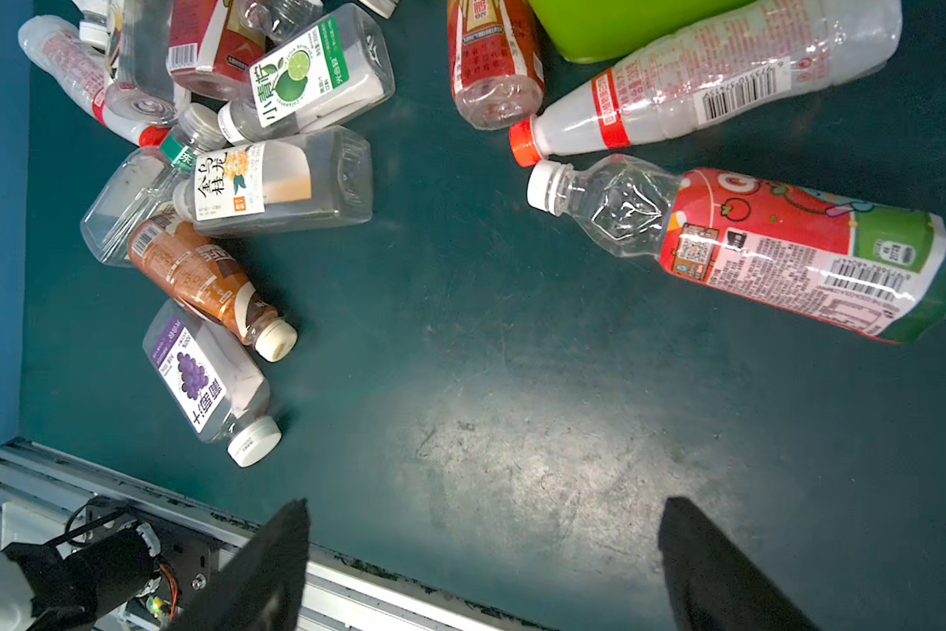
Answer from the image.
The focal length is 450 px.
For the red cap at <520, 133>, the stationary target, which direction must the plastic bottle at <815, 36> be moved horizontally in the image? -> left
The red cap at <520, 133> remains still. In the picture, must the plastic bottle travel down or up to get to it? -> down
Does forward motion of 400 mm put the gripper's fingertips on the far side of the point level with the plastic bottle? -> yes
